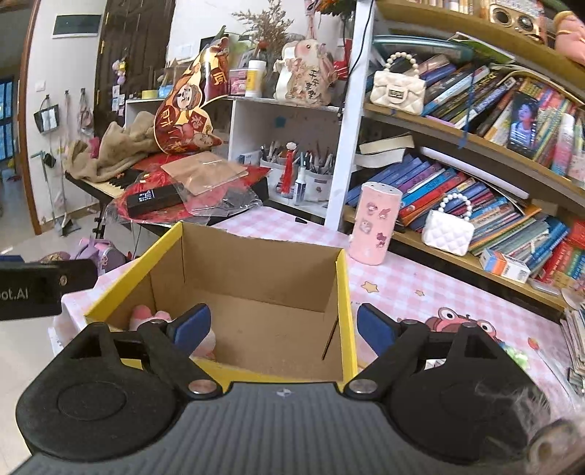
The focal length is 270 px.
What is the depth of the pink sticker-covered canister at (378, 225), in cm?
57.4
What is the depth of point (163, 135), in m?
0.858
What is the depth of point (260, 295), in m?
0.421
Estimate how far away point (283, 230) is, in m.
0.673
